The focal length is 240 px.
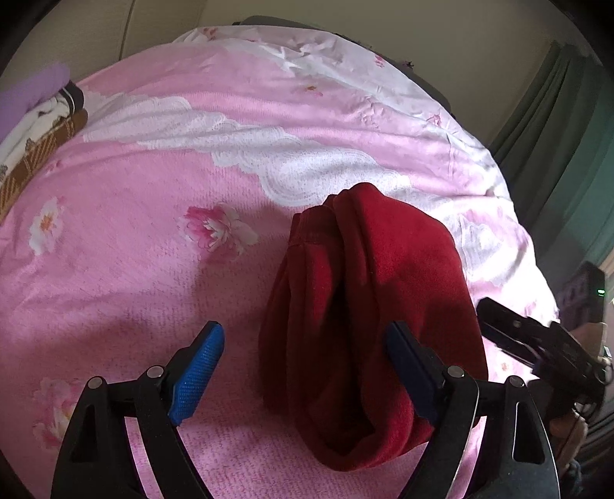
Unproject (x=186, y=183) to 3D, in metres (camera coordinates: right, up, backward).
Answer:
(-0.116, 0.065, -0.203)

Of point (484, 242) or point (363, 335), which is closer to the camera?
point (363, 335)

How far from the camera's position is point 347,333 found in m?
0.13

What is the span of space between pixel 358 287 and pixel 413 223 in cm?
7.9

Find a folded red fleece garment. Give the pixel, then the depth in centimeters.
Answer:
[369, 307], 12.4 centimeters

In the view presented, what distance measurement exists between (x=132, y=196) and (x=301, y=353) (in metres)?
0.20

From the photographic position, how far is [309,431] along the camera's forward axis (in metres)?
0.10

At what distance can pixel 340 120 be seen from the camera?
1.305ft

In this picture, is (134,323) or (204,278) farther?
(204,278)

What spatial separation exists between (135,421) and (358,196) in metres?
0.21

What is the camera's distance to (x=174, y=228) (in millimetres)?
177

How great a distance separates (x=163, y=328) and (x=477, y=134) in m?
2.61

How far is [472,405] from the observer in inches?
1.95

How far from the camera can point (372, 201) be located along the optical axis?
0.17 m

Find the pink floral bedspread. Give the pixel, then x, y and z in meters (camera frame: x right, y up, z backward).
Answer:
(133, 268), at (-0.129, -0.013, -0.143)

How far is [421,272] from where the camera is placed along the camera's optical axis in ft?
0.47

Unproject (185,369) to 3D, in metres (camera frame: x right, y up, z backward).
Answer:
(-0.044, -0.043, -0.070)

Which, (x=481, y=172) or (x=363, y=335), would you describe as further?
(x=481, y=172)

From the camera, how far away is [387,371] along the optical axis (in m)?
0.10
